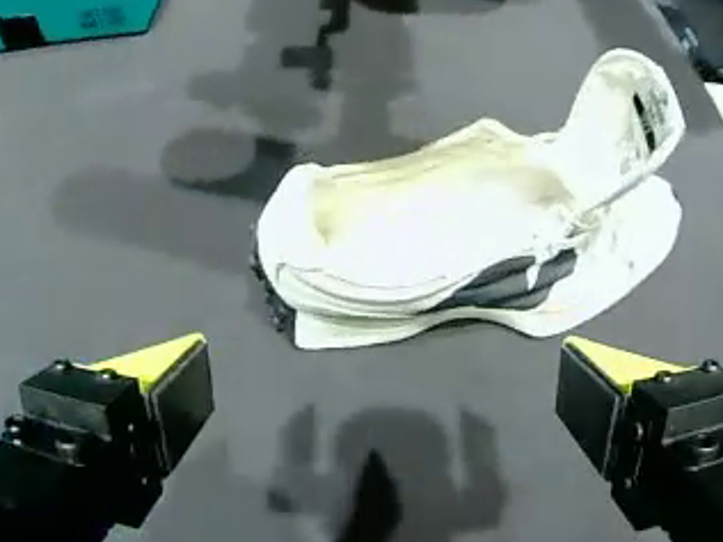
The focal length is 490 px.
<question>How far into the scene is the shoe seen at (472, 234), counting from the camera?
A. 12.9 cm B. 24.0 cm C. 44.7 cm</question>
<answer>B</answer>
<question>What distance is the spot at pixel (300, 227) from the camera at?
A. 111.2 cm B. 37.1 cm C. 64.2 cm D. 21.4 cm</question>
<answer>D</answer>
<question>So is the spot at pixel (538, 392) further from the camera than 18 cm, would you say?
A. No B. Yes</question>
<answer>B</answer>
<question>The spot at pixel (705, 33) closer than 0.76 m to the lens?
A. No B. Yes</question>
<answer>A</answer>
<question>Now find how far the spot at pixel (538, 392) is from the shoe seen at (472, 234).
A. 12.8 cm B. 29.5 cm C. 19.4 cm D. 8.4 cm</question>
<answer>A</answer>
